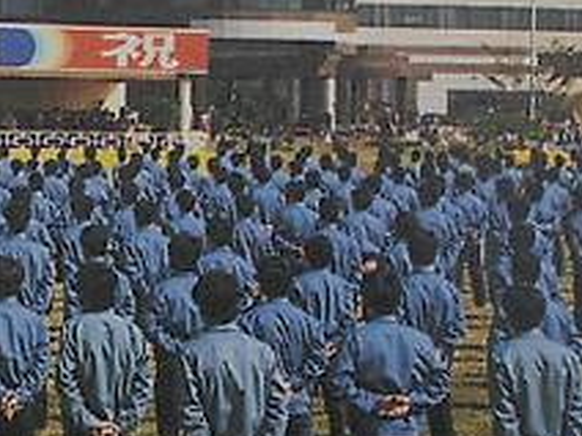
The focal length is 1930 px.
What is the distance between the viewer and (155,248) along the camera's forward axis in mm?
15254

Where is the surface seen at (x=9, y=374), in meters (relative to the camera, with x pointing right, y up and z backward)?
(-1.60, -0.89, -10.95)

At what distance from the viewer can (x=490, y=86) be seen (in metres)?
77.9

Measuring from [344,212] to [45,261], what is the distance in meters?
4.36

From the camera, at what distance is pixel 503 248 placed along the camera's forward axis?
60.5 feet

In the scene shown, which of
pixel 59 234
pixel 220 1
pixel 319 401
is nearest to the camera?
pixel 319 401

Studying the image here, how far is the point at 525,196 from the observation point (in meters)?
20.7

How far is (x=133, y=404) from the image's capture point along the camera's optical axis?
395 inches

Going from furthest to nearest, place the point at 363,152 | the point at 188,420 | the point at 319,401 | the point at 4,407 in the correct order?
1. the point at 363,152
2. the point at 319,401
3. the point at 4,407
4. the point at 188,420

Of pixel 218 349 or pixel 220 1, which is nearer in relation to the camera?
pixel 218 349

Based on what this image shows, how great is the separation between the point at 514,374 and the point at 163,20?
63.6 metres

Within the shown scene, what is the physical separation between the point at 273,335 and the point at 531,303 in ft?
6.23

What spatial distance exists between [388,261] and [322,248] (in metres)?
2.86

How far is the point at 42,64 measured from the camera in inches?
2052

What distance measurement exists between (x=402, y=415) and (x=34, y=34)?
140ft

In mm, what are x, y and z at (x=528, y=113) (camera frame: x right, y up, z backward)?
(7194, 3198, -60216)

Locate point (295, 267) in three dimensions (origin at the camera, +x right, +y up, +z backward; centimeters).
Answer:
(3, -34, -1350)

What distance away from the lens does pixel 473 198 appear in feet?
72.7

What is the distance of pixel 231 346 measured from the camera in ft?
29.8

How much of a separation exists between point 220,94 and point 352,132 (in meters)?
16.4

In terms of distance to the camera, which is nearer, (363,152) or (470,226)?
(470,226)

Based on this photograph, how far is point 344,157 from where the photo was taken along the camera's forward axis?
24.1 metres

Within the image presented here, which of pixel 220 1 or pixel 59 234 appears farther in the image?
pixel 220 1
